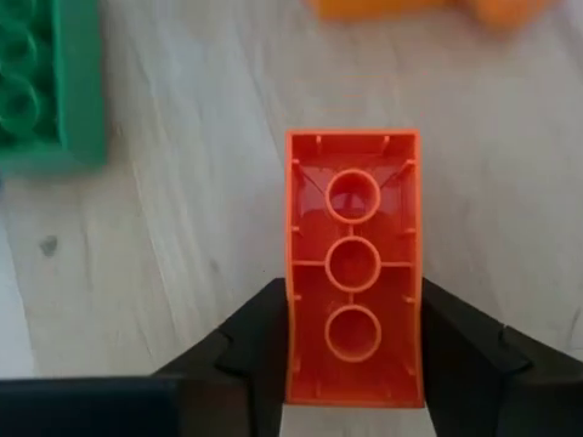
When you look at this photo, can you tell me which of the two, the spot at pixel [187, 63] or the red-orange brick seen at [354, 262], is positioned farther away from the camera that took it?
The spot at pixel [187, 63].
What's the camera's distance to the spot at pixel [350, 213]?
0.096 meters.
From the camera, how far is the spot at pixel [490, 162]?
0.116 meters.
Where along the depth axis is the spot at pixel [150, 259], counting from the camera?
0.126 meters.
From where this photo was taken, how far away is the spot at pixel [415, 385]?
0.087 meters.
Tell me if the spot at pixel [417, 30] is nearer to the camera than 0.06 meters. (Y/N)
N.
